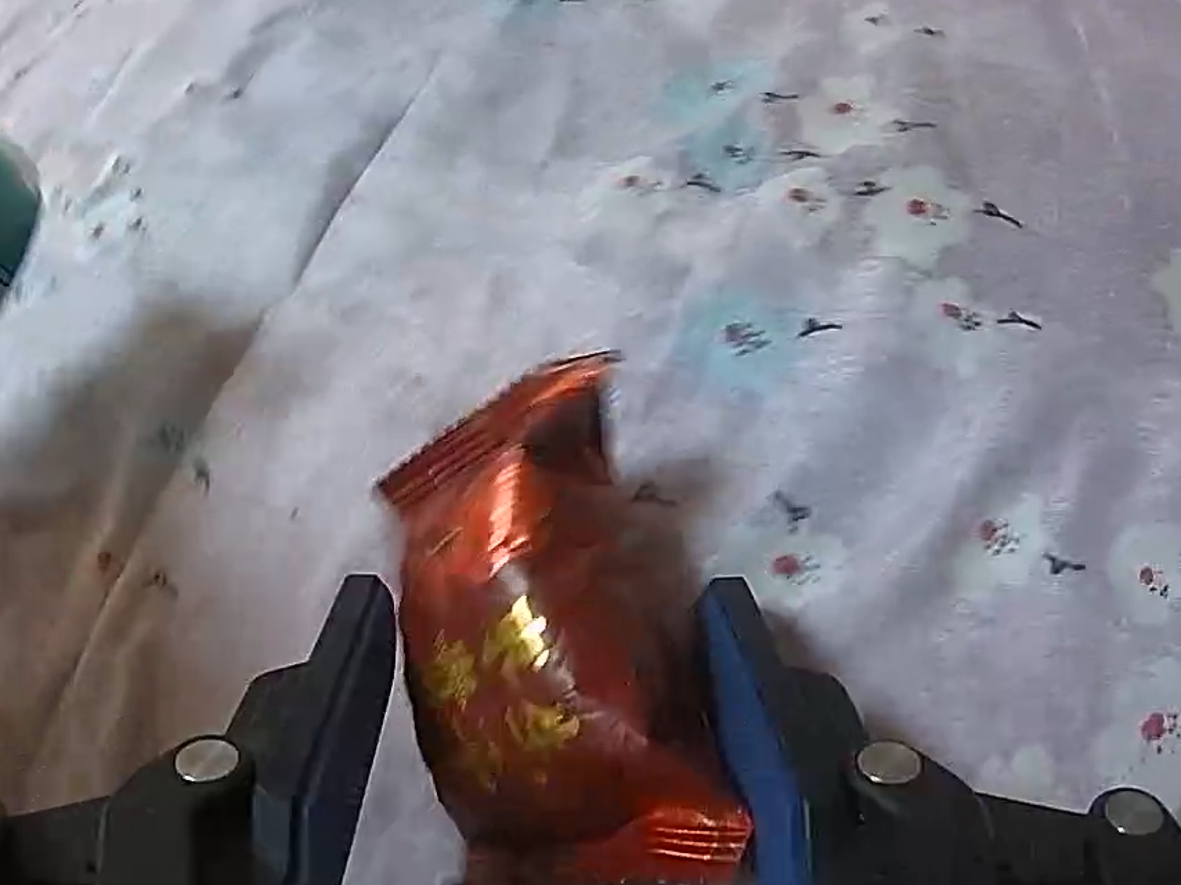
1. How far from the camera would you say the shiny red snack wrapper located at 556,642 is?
9.5 centimeters.
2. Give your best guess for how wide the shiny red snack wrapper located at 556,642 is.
3.9 centimeters.
